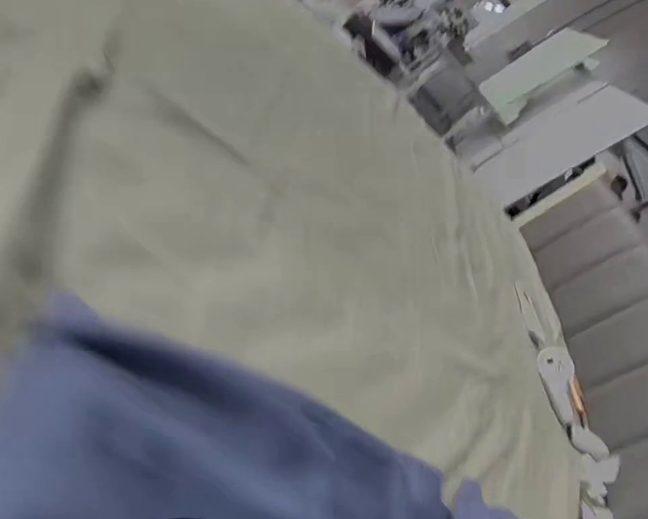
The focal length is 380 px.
Input: Tell me the distance from the camera to point <248, 153>.
Output: 320 millimetres
Input: Give the depth of point <631, 345> relative to the camera.
Output: 690 millimetres
Input: For this image, determine the depth of point <581, 416>.
Output: 661 millimetres
Input: Could you estimate how far point <569, 56> is from the camera?
Output: 3227 millimetres
Input: What depth would a depth sensor at the camera report for point <559, 497>?
Output: 382 millimetres
Input: does point <282, 328> sit closer to the lens than point <565, 174> does
(yes/no)
Output: yes
